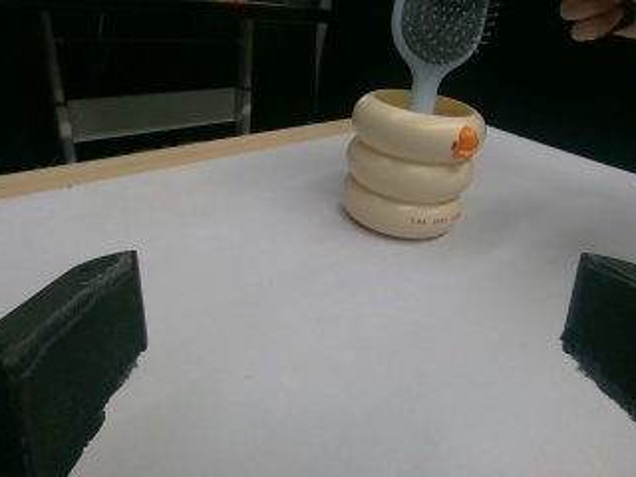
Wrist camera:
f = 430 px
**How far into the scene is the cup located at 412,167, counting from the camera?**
314mm

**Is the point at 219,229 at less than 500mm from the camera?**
Yep

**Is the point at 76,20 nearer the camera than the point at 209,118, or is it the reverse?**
The point at 76,20

